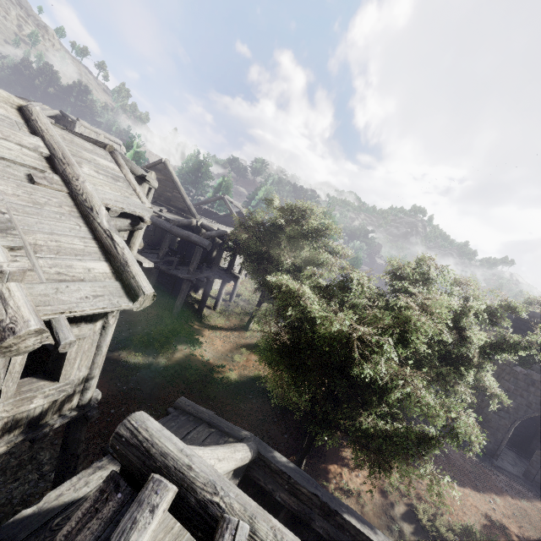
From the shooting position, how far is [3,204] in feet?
15.4

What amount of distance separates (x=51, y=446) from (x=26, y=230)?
315 inches

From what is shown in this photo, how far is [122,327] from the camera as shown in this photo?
1421 cm

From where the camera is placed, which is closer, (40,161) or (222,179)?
(40,161)

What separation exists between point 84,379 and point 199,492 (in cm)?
514

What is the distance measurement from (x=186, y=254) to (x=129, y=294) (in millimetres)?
13701

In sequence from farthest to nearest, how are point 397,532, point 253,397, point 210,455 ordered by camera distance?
point 253,397 > point 397,532 > point 210,455

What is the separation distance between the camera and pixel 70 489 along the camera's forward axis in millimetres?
4773

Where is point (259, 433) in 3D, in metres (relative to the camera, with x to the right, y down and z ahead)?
(-0.44, 6.79, 11.28)

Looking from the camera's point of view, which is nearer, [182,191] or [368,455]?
[368,455]

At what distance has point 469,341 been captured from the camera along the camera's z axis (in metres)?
9.39

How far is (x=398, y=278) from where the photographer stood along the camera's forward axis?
1193cm

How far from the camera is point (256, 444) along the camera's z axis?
6984 mm

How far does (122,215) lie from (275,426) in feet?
33.5

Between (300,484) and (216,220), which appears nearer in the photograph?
(300,484)

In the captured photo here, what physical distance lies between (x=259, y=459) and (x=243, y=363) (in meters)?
8.88

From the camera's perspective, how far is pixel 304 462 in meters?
10.4

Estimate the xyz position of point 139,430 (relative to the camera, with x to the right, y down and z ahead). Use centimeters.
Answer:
(-128, 156, 263)

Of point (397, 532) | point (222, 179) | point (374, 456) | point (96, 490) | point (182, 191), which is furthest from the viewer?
point (222, 179)

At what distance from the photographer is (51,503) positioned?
4469mm

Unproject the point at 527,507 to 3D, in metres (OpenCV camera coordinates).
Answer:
(11.97, 11.03, 12.58)

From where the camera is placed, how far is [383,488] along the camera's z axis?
1033cm

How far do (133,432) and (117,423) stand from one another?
31.2 feet
